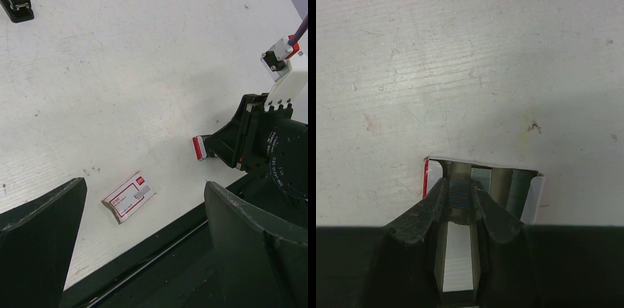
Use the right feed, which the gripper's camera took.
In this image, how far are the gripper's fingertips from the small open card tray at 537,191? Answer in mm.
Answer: 48
